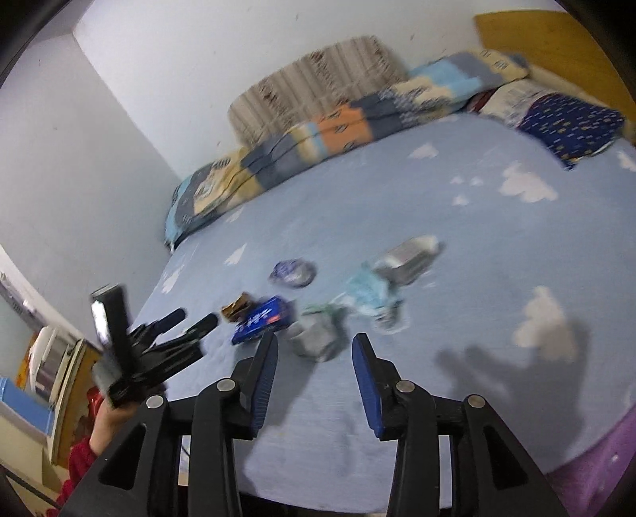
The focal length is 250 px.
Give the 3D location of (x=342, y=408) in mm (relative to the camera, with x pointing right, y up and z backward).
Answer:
(34, -160, -258)

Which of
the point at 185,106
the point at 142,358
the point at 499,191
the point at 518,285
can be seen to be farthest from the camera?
the point at 185,106

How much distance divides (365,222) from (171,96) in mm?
1313

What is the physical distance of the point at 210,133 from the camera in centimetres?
108.2

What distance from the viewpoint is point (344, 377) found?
0.929 feet

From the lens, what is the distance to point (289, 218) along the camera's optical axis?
642 millimetres

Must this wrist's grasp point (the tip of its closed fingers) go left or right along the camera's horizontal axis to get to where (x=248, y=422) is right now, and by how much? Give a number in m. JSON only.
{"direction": "left", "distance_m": 0.022}

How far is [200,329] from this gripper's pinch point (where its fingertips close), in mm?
189

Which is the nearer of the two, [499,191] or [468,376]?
[468,376]

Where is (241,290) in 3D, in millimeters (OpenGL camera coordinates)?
(-160, -36, -524)

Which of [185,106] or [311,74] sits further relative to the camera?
[185,106]

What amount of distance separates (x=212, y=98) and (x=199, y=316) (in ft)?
3.65

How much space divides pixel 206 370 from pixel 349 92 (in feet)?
3.49

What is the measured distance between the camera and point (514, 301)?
0.22m

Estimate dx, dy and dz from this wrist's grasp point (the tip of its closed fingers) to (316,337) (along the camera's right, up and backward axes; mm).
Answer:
(2, -42, -170)

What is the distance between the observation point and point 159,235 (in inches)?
42.09

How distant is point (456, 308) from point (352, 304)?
0.484 ft

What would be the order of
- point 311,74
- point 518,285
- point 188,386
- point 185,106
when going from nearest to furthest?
point 518,285 → point 188,386 → point 311,74 → point 185,106

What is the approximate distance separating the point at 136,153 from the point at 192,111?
1.320 ft

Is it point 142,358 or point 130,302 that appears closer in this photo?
point 142,358

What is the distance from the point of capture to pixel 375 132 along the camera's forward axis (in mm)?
717

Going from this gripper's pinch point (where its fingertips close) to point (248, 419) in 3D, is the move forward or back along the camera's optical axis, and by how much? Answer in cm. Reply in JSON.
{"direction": "back", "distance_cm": 6.2}

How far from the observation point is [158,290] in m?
0.85

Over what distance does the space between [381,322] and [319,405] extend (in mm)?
134

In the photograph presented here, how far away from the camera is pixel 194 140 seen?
3.642 feet

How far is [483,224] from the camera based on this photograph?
31.5 centimetres

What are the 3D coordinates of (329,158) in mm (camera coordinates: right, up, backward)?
(58, 423, -816)
